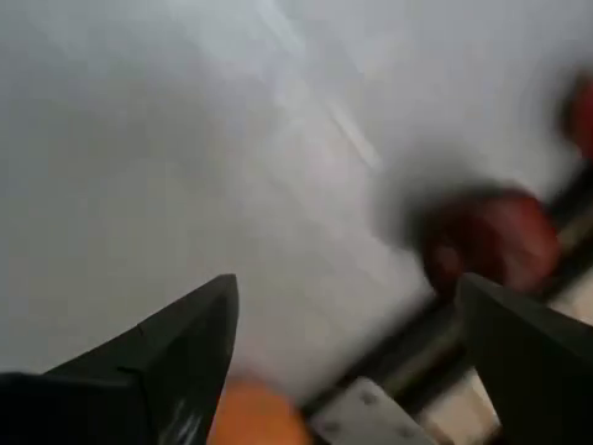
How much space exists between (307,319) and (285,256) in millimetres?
52

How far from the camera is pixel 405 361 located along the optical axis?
0.991 feet

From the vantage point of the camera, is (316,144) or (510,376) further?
(316,144)

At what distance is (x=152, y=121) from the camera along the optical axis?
19.6 centimetres

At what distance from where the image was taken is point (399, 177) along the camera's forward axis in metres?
0.249

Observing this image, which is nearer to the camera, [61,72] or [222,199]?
[61,72]

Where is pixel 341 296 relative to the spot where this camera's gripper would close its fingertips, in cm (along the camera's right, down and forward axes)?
(1.6, 3.0, 16.1)

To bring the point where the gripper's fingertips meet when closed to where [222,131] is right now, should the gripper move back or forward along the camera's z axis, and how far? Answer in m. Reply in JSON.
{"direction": "forward", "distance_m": 0.098}

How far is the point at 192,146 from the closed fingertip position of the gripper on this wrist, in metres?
0.131

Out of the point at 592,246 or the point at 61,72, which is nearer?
the point at 61,72

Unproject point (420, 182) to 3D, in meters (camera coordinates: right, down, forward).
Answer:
(0.080, -0.026, 0.255)

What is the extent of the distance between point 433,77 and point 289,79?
0.086 meters

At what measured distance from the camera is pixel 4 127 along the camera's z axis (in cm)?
17.9

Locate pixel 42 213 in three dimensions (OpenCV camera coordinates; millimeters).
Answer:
(-122, -4, 197)

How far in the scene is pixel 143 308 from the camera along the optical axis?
0.231 metres

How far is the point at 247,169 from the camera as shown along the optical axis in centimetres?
21.9

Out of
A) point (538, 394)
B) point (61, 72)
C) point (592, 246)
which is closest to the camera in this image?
point (538, 394)

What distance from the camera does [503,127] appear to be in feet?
0.848

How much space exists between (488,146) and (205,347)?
24.1 centimetres

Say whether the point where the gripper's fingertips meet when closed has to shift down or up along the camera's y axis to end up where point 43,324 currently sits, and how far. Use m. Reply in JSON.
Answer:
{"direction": "down", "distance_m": 0.035}

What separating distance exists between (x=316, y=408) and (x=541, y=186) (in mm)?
233

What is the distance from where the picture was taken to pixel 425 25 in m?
0.216

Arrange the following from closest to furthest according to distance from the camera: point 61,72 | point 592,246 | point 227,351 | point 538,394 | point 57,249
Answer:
point 538,394
point 227,351
point 61,72
point 57,249
point 592,246

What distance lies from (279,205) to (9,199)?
5.16 inches

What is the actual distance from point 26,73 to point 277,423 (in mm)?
209

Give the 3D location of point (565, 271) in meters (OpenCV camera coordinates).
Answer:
(0.222, 0.040, 0.321)

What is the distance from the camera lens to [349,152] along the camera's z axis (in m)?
0.232
